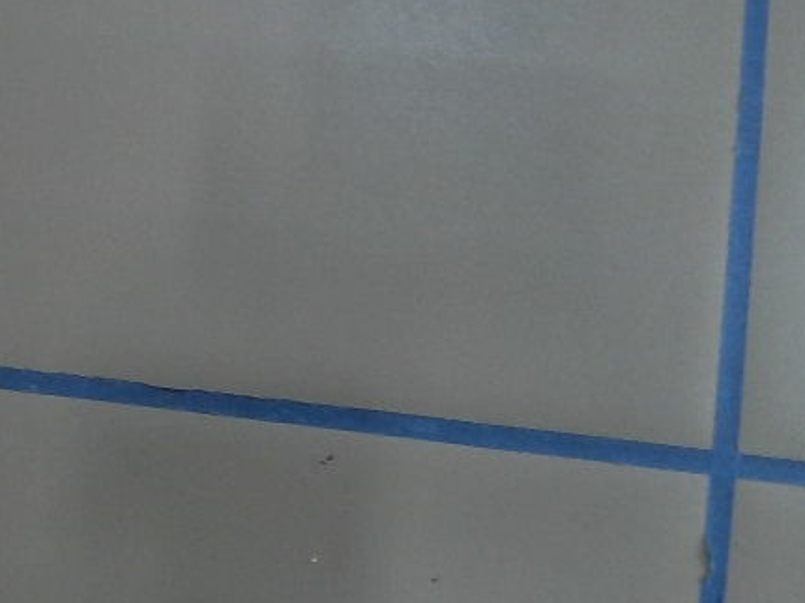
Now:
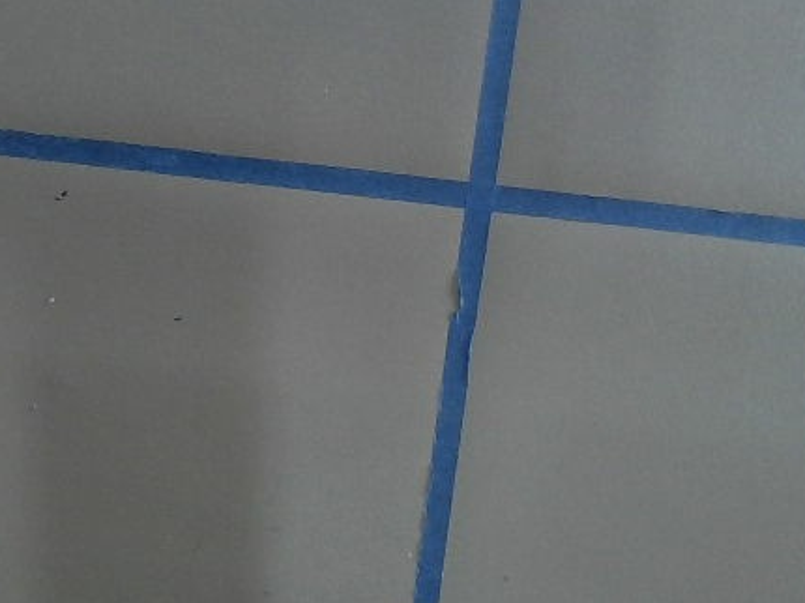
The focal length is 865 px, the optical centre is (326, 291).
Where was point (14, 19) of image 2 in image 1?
[289, 301]
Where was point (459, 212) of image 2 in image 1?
[704, 478]
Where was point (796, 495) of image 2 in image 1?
out of view
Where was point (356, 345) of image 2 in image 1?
out of view
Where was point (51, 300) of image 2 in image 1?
[314, 559]
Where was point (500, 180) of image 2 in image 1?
[742, 449]
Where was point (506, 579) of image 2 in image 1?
out of view
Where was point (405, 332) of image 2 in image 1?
[657, 595]
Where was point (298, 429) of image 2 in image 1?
out of view
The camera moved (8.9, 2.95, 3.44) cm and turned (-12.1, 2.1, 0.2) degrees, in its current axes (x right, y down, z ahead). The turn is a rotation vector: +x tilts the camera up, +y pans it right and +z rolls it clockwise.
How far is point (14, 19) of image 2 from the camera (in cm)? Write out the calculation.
Match in image 1: (289, 301)
Lens distortion: small
Without the rotation = (289, 301) rotated by (12.1, -2.1, -0.2) degrees = (256, 116)
Disparity in x = 256 - 14 = 242 px
Pixels from centre = 256 - 326 = -70 px
Depth = (focal length * move right - pixels from centre * move ahead) / disparity = (865 * 8.9 - (-70) * 3.44) / 242 = (7698.5 - (-240.8)) / 242 = 7939.3 / 242 = 32.8 cm
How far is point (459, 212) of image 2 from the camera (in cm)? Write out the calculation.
Match in image 1: (704, 478)
Lens distortion: small
Without the rotation = (704, 478) rotated by (12.1, -2.1, -0.2) degrees = (659, 290)
Disparity in x = 659 - 459 = 200 px
Pixels from centre = 659 - 326 = 333 px
Depth = (focal length * move right - pixels from centre * move ahead) / disparity = (865 * 8.9 - 333 * 3.44) / 200 = (7698.5 - 1145.52) / 200 = 6552.98 / 200 = 32.8 cm
